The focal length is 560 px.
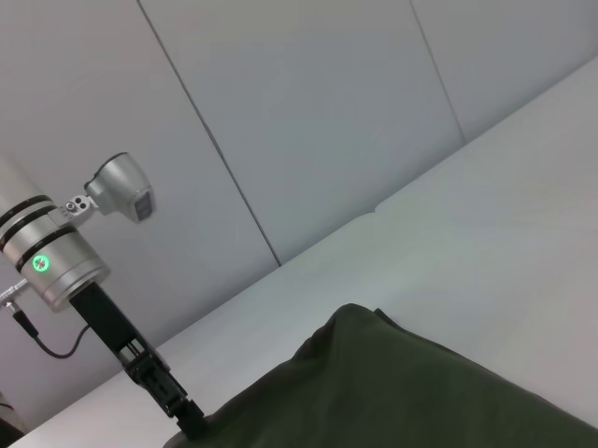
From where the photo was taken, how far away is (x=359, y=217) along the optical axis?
0.862 meters

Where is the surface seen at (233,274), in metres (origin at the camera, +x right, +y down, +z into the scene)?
(-0.103, 0.070, 0.819)

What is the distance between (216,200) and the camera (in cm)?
80.3

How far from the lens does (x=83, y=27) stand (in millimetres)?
726

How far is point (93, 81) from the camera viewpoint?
0.735 m

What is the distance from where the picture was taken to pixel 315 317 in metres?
0.617

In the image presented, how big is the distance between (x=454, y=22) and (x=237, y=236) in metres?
0.500

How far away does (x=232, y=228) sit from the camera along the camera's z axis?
814 millimetres

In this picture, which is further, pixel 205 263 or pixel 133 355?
pixel 205 263

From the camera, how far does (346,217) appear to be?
0.882 m

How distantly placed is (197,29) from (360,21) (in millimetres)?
252

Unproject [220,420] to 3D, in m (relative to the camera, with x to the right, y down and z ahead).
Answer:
(-0.069, 0.161, 0.472)

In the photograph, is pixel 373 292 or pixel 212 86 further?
pixel 212 86

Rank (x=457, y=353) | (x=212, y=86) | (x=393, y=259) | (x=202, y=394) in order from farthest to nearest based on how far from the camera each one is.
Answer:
(x=212, y=86) > (x=393, y=259) > (x=202, y=394) > (x=457, y=353)

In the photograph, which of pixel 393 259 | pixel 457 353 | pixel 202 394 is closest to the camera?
pixel 457 353

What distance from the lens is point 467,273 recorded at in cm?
54.7

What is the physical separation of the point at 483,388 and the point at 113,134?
0.570 metres

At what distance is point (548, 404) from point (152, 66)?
24.90 inches

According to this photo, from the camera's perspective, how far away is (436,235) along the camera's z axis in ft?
2.184

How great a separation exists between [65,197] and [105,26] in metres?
0.226

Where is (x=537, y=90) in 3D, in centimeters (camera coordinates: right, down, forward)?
(41.2, -24.2, 101.0)

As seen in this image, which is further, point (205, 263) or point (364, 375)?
point (205, 263)

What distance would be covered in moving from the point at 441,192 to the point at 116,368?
1.658 ft
